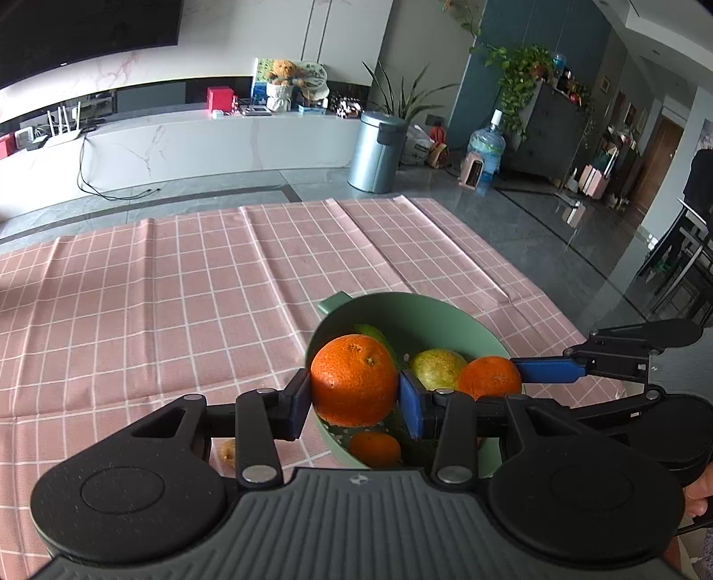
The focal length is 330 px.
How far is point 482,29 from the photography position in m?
1.742

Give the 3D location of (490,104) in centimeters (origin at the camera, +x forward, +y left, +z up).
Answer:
(231.3, -112.3, 163.3)

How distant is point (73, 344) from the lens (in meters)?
0.275

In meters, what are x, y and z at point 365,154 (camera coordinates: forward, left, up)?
(1.580, -0.036, 0.727)

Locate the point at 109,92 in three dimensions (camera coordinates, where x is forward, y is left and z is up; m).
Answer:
(1.106, 1.295, 1.069)

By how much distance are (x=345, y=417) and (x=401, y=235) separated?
48.8cm

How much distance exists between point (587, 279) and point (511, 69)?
175.5 cm

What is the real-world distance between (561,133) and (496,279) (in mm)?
3038

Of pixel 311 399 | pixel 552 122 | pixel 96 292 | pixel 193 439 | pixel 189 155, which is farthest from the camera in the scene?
pixel 552 122

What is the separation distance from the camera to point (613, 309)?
57.82 inches

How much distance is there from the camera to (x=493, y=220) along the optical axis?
6.057 feet

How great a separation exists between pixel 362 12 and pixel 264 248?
74.01 inches

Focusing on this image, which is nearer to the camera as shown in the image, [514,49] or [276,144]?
[276,144]

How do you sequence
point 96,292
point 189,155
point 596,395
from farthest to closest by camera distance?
point 189,155, point 596,395, point 96,292

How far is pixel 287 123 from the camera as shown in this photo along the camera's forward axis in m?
1.550

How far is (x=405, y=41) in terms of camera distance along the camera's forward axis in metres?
1.693

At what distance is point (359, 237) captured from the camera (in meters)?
0.549

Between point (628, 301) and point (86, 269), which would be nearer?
point (86, 269)

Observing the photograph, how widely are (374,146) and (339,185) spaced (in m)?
0.291

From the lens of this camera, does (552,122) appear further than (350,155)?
Yes

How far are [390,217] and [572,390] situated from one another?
0.450 metres

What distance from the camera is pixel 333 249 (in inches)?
20.14

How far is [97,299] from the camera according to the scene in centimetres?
33.2
